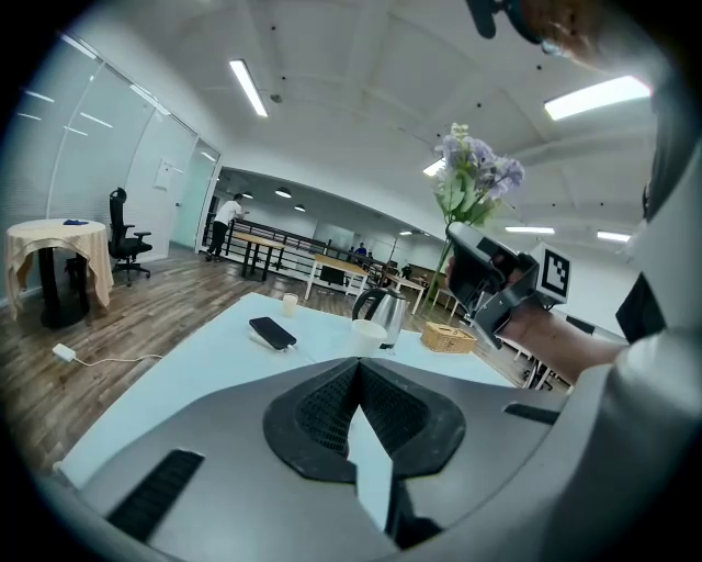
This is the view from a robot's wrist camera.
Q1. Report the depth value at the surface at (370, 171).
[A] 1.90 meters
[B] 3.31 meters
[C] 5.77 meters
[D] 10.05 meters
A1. [B] 3.31 meters

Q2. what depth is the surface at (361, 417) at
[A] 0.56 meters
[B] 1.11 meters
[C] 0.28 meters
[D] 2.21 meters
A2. [C] 0.28 meters

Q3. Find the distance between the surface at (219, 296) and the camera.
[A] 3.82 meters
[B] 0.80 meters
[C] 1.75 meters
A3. [C] 1.75 meters

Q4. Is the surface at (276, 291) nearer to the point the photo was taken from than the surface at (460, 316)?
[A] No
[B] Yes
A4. [B] Yes

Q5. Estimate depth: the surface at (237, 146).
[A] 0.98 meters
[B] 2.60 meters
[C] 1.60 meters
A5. [B] 2.60 meters

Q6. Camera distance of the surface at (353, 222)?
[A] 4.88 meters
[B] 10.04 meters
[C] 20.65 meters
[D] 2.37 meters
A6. [A] 4.88 meters

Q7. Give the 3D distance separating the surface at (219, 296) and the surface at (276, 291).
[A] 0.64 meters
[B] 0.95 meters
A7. [B] 0.95 meters

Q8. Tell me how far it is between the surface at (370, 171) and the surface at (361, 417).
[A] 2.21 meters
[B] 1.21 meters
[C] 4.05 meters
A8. [C] 4.05 meters

